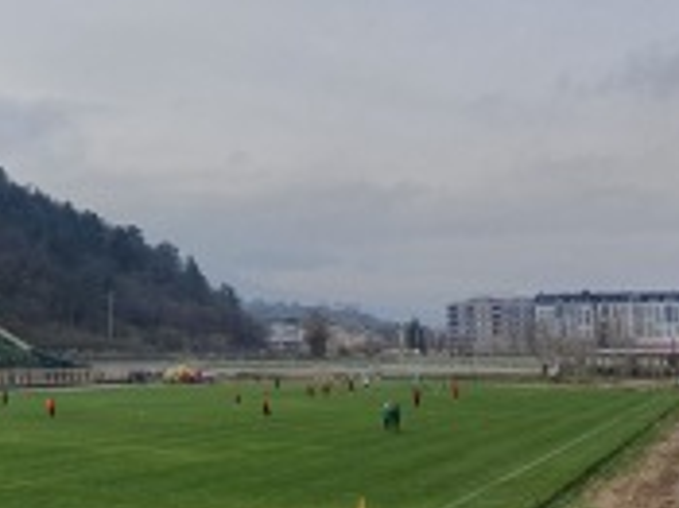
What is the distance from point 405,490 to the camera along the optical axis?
32.7 metres

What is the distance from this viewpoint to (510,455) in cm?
4269

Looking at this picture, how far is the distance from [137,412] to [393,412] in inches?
727

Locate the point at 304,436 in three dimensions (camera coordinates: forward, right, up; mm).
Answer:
(49517, -1598, -7409)

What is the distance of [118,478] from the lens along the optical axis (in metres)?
34.5

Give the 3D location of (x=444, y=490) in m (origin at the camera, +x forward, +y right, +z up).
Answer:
(32.94, 2.63, -6.28)

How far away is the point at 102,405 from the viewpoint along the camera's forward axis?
72.3 metres

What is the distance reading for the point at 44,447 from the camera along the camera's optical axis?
4353 centimetres

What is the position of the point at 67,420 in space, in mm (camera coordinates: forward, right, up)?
(58088, -13427, -8201)

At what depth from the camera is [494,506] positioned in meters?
30.1

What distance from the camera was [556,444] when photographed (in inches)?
1882

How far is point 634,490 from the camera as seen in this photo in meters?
34.0

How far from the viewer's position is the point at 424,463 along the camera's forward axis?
1555 inches
